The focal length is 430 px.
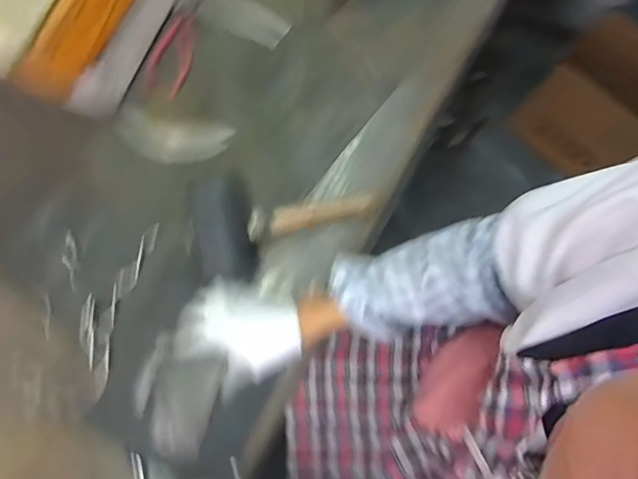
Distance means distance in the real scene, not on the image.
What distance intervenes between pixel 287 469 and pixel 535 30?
4.830 ft

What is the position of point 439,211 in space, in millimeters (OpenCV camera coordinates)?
(391, -91, 1411)

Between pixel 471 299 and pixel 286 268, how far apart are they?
22.8 cm

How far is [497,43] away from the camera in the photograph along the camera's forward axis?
1.47 m

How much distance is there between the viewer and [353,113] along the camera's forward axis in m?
0.60

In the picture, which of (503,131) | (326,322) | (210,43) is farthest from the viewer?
(503,131)

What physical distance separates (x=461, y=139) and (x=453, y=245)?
91.9 centimetres

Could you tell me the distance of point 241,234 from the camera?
1.707 feet

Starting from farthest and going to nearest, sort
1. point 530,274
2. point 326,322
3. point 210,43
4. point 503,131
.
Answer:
1. point 503,131
2. point 210,43
3. point 326,322
4. point 530,274

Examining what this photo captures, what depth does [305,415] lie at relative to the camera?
568mm

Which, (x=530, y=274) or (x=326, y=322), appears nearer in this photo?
(x=530, y=274)

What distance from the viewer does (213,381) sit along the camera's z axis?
0.47m

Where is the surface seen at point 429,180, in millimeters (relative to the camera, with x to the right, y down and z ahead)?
(351, -189, 1378)

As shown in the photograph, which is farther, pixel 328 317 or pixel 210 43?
pixel 210 43

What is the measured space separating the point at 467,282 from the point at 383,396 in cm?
19.3

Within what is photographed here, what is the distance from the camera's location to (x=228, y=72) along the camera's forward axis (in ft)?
1.97

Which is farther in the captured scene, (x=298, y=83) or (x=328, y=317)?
(x=298, y=83)

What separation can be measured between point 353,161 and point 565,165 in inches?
41.07

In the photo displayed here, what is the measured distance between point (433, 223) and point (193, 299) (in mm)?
1087

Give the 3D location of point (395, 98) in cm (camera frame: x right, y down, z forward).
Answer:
(10.3, -19.1, 58.3)

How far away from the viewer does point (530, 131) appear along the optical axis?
1.30 m

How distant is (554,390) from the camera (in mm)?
289

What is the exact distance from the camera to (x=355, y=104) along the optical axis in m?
0.60
